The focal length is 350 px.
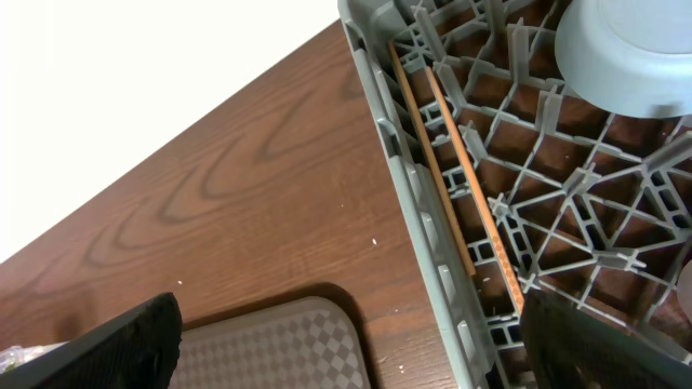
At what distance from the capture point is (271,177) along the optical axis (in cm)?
43.1

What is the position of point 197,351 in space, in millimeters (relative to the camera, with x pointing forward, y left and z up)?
(445, 185, -203)

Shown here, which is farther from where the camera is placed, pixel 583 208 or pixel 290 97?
pixel 290 97

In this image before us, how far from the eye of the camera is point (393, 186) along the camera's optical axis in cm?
35.8

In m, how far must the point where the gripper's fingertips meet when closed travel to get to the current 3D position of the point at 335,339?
0.29

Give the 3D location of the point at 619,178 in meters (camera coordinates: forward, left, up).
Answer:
(0.260, -0.207, 0.010)

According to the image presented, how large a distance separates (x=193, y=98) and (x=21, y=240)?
20.80 inches

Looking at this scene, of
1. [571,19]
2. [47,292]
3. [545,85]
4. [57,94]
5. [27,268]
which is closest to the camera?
[571,19]

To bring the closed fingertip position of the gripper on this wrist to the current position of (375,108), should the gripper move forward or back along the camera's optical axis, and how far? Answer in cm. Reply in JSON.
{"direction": "forward", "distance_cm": 17.0}

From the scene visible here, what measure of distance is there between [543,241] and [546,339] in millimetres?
219

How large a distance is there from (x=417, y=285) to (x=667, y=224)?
0.626 feet

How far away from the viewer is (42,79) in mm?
355

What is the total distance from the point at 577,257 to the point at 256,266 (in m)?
0.33

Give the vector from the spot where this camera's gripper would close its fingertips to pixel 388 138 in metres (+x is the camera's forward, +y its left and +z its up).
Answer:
(0.164, -0.034, 0.075)

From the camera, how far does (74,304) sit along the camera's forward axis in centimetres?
59.4

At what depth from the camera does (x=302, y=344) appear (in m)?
0.38

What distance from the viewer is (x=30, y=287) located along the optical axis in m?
0.67

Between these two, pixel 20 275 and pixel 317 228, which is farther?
pixel 20 275

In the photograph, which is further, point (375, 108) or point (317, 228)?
point (317, 228)

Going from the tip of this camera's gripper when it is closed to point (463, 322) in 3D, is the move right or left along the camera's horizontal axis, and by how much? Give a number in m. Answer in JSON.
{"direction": "right", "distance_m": 0.082}

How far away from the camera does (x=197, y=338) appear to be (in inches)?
17.59

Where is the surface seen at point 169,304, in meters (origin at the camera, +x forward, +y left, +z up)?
(0.090, 0.045, -0.029)

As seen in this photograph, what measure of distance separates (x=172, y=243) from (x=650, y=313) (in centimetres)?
52.5

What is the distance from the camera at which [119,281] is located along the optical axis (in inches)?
21.41

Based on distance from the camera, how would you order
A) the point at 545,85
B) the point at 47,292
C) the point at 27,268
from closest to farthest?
1. the point at 545,85
2. the point at 47,292
3. the point at 27,268

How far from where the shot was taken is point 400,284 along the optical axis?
340mm

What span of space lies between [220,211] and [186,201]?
69 millimetres
